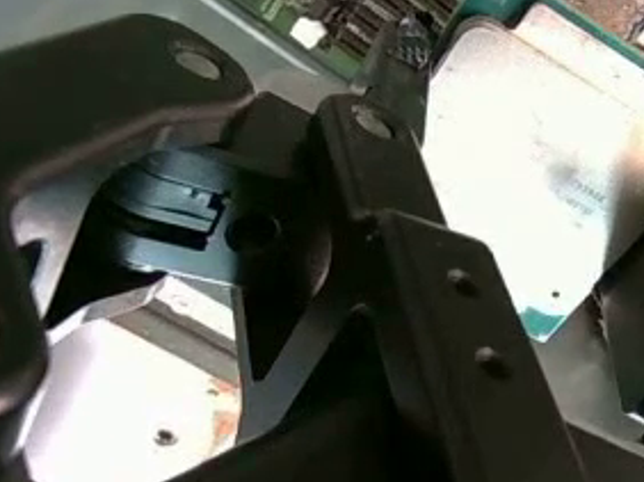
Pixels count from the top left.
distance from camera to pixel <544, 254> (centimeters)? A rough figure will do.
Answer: 16 cm.
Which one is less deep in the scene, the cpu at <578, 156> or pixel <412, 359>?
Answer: I'd say pixel <412, 359>.
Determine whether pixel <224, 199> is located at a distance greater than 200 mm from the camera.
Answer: no
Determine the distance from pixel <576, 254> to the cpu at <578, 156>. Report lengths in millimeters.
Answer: About 17 mm.
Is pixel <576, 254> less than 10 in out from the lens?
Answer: yes
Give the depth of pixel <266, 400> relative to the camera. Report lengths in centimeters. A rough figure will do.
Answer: It's about 12 cm away.
